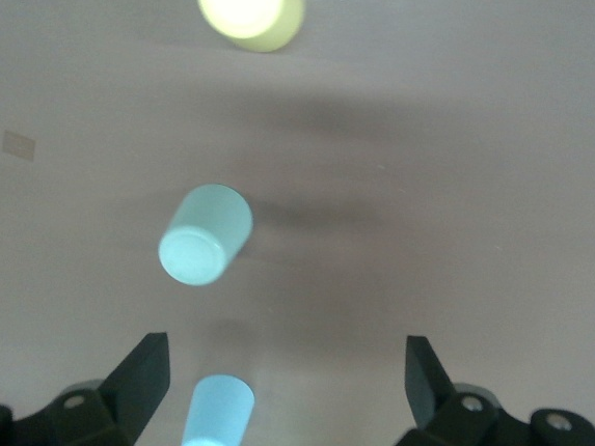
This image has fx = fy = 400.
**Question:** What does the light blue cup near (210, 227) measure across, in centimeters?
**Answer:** I'd put it at 6.2 centimeters.

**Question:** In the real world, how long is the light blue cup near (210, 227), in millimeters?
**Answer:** 101 millimeters end to end.

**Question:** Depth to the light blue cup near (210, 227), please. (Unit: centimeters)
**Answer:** It's 33.4 centimeters away.

